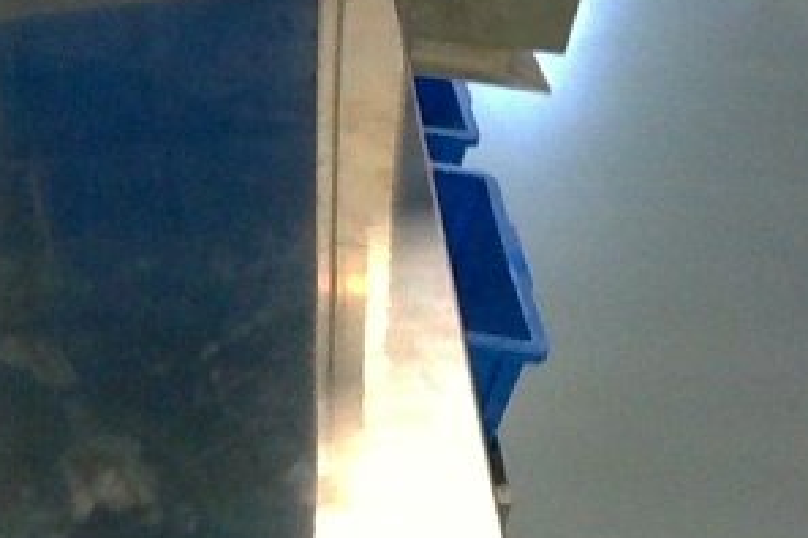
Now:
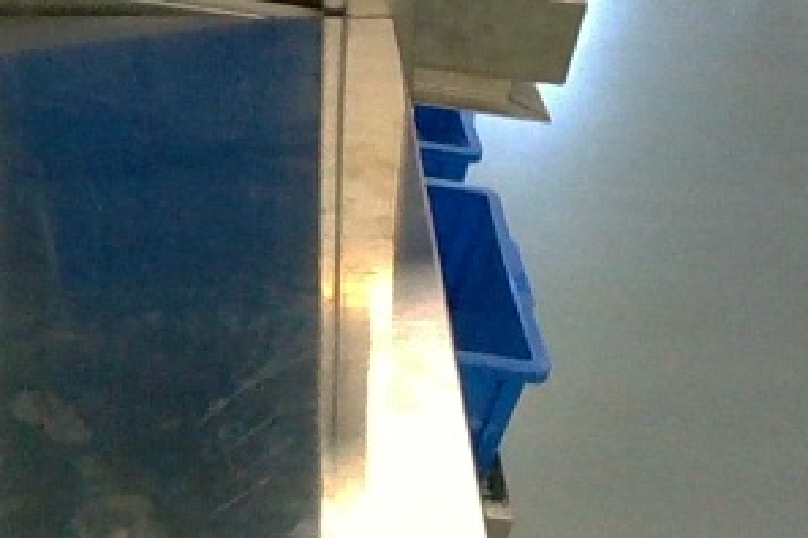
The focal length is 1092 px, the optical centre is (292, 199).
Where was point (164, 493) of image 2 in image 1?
[155, 434]
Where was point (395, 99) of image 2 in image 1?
[393, 58]
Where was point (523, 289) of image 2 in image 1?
[522, 271]
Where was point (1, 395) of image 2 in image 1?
out of view
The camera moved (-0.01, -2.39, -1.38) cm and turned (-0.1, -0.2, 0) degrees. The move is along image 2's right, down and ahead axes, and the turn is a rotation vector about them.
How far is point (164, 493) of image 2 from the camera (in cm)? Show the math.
Same point in image 1: (155, 434)
Lens distortion: small
Without the rotation = (155, 434) rotated by (0.1, 0.2, 0) degrees = (159, 432)
Shift in y = 432 - 493 = -61 px
Pixels from centre = 432 - 199 = 233 px
Depth = (focal length × move down - pixels from centre × move ahead) / shift = (1092 × (-2.39) - 233 × (-1.38)) / (-61) = (-2609.88 - (-321.54)) / (-61) = -2288.34 / (-61) = 37.5 cm
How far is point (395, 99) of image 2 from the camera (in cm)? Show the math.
Same point in image 1: (393, 58)
Lens distortion: small
Without the rotation = (393, 58) rotated by (0.1, 0.2, 0) degrees = (397, 56)
Shift in y = 56 - 99 = -43 px
Pixels from centre = 56 - 199 = -143 px
Depth = (focal length × move down - pixels from centre × move ahead) / shift = (1092 × (-2.39) - (-143) × (-1.38)) / (-43) = (-2609.88 - 197.34) / (-43) = -2807.22 / (-43) = 65.3 cm
